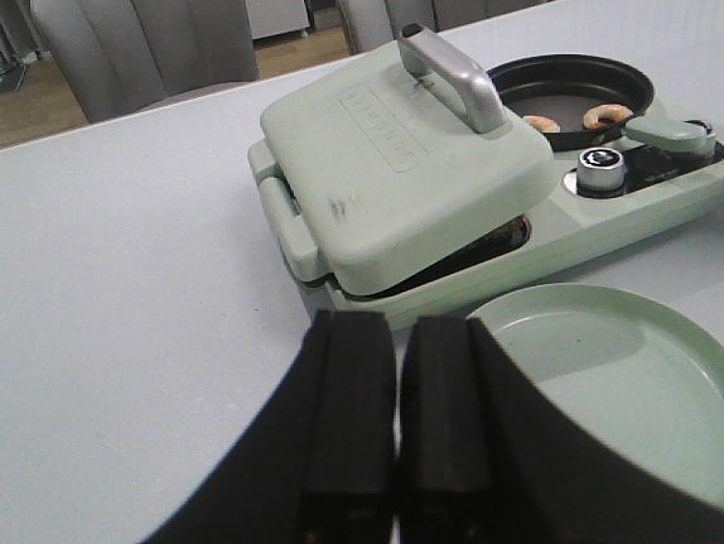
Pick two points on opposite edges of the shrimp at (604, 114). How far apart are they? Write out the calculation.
Actual size ≈ 4.1 cm
Opposite edges: (583, 121), (627, 107)
Apparent size = √((627 − 583)² + (121 − 107)²) = 46 px
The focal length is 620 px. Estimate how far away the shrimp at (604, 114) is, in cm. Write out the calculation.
Depth = focal length × actual size ÷ apparent size = 620 × 4.1 ÷ 46 = 55.3 cm
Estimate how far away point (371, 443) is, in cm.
7.9
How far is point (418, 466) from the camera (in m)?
0.079
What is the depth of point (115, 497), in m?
0.369
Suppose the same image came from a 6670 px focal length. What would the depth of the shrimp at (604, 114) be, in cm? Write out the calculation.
Depth = focal length × actual size ÷ apparent size = 6670 × 4.1 ÷ 46 = 594.5 cm
